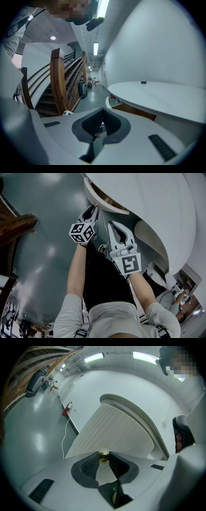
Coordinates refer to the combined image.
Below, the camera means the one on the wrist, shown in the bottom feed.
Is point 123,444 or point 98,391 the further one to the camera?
point 98,391

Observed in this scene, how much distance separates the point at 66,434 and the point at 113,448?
3.152 feet

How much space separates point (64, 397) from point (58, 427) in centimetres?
184.6

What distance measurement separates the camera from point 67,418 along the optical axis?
3.825ft

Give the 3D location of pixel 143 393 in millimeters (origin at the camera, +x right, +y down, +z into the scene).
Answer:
(765, -659, 657)

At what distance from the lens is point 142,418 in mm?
127

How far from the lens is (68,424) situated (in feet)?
3.317

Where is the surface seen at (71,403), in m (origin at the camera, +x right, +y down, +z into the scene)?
(-0.887, -0.681, 1.117)

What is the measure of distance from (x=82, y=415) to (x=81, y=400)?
474 millimetres

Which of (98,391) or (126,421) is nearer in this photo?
(126,421)

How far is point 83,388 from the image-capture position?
122.8 centimetres

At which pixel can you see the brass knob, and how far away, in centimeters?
(103,456), 9.3 centimeters

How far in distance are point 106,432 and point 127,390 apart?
1.103 meters

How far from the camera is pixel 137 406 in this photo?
12.2 centimetres

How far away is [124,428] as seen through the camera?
0.331ft

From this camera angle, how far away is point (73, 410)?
1.154m

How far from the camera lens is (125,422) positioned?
4.01 inches
